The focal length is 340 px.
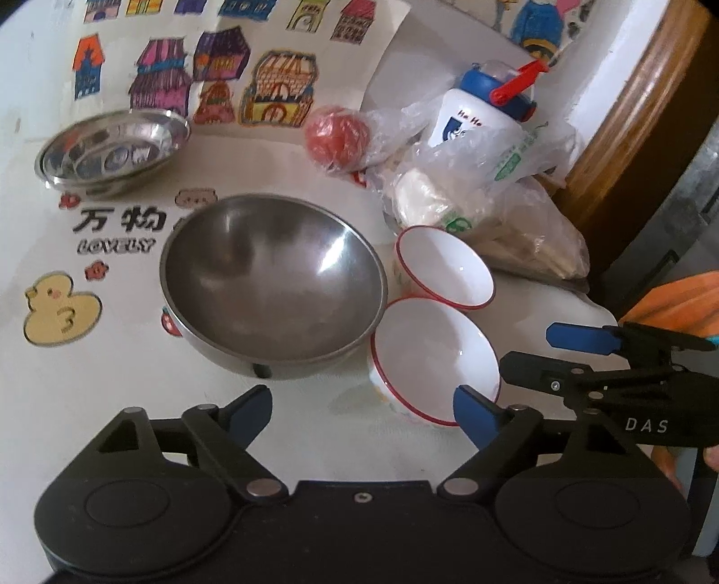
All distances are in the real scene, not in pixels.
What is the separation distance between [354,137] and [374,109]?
9.1cm

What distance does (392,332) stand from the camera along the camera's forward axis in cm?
20.3

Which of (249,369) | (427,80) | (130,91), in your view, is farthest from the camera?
(427,80)

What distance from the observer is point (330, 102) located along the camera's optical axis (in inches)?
13.63

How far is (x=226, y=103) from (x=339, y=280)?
0.28 metres

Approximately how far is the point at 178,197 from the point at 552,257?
15.41 inches

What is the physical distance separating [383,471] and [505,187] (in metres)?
0.25

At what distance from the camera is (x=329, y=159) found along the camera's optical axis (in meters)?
0.33

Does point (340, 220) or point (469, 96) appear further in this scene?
point (469, 96)

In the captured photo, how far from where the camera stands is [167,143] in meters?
0.26

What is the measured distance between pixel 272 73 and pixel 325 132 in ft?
0.34

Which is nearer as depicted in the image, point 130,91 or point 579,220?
point 130,91

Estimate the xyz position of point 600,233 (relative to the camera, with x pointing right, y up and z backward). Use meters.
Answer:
(0.413, 0.132, -0.470)

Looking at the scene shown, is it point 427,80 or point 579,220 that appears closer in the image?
point 427,80

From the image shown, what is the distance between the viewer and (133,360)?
0.518ft

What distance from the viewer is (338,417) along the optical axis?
18.4 cm

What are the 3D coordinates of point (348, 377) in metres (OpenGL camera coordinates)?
(-0.009, -0.042, -0.203)

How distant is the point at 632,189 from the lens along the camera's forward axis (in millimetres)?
394

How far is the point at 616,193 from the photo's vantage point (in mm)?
394

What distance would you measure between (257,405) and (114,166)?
28.7cm

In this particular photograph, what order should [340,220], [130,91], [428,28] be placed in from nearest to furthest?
[340,220] → [130,91] → [428,28]

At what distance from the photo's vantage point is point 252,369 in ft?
0.45

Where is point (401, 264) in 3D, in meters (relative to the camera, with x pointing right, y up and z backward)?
(0.026, 0.031, -0.234)
